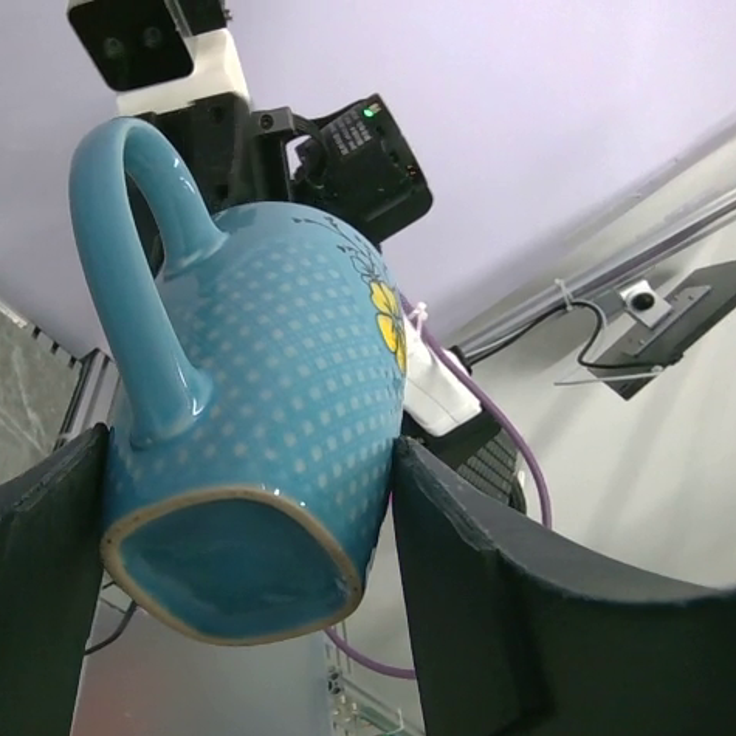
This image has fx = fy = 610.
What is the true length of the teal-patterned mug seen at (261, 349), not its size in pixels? 4.5 inches
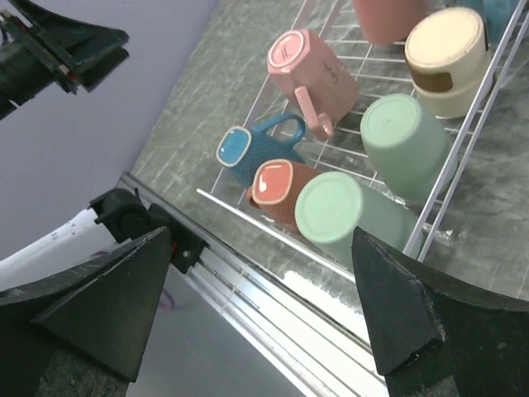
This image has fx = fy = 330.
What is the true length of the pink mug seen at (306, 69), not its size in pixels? 4.9 inches
